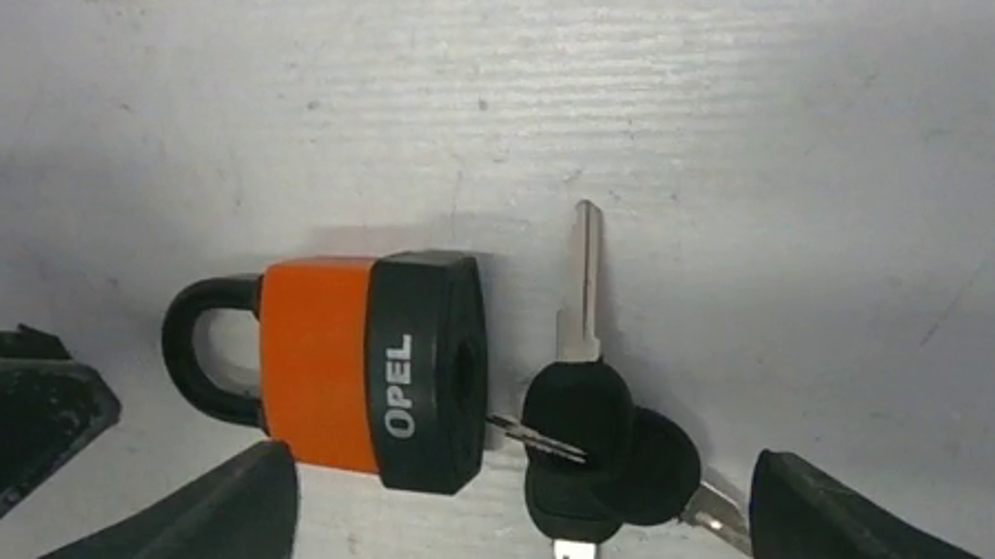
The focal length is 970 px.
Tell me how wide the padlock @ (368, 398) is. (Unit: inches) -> 1.6
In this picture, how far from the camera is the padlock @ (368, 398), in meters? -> 0.182
